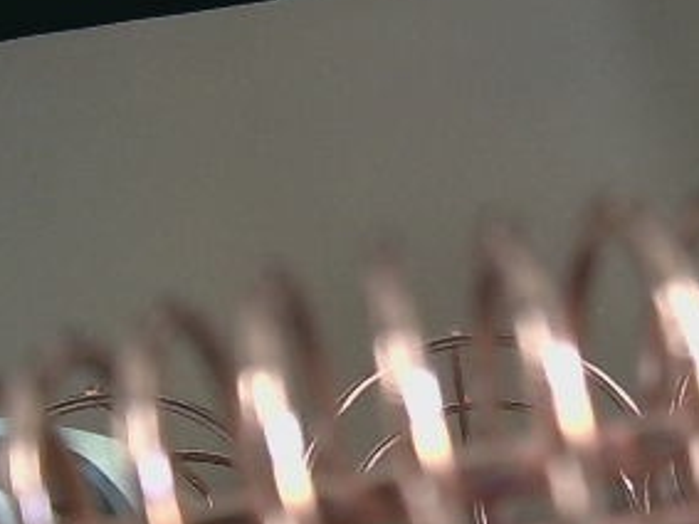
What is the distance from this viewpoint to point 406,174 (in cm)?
42.2

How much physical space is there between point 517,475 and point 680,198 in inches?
11.54

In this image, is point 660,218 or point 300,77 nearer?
point 660,218

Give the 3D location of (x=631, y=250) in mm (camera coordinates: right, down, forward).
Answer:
(99, -4, 399)

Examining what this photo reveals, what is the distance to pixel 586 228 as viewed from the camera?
40.3 cm

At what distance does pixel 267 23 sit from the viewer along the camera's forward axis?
455 mm

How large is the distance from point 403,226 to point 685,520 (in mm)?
287

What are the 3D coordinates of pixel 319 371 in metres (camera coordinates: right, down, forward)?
(-0.010, 0.038, 0.394)

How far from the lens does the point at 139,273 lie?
1.374ft

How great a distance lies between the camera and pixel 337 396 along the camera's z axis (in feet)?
1.277

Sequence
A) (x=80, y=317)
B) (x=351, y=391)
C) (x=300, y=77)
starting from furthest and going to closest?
(x=300, y=77) > (x=80, y=317) > (x=351, y=391)

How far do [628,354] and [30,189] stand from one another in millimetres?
226

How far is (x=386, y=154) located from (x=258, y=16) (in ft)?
0.263

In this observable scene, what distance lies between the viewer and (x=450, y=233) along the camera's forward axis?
1.345 feet

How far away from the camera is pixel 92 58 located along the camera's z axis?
0.458 metres

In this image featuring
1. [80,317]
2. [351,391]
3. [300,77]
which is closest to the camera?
[351,391]

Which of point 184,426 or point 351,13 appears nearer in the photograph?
point 184,426

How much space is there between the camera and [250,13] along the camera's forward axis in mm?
458

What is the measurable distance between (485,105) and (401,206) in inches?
2.02

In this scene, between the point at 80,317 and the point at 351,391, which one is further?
the point at 80,317

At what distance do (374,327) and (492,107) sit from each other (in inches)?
3.79

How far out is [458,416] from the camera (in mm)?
379

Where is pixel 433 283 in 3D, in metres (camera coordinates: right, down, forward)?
(0.030, 0.007, 0.403)
